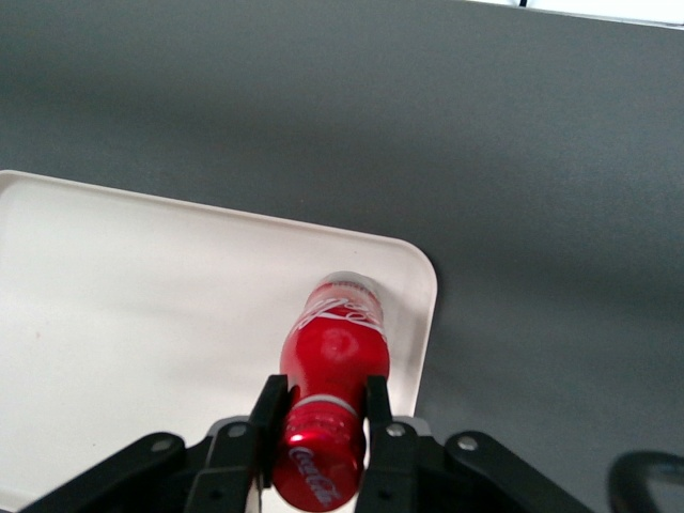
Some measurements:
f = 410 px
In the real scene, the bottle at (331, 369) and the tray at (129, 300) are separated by 24.7 cm, point to point.
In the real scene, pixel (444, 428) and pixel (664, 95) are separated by 29.4 cm, point to point.
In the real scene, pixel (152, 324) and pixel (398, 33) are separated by 30.1 cm, point to point.
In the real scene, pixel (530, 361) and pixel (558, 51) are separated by 23.3 cm, point to point.
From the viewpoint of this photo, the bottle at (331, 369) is 15.4 cm away.
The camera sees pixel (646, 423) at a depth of 29.4 cm.
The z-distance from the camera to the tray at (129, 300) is 33.2 cm.
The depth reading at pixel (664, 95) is 29.8 cm.
